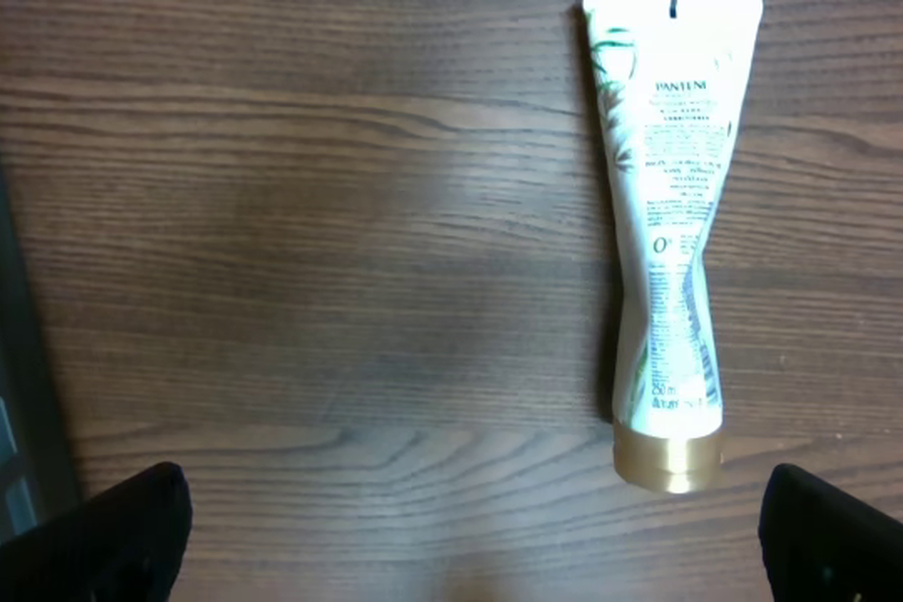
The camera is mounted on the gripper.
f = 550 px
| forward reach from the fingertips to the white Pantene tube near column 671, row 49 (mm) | 174 |
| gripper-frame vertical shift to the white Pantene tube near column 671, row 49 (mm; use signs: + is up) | 68 |
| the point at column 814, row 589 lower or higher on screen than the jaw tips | lower |
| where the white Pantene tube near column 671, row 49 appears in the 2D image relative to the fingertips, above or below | above |
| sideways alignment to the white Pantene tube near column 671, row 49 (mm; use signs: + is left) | -84 |
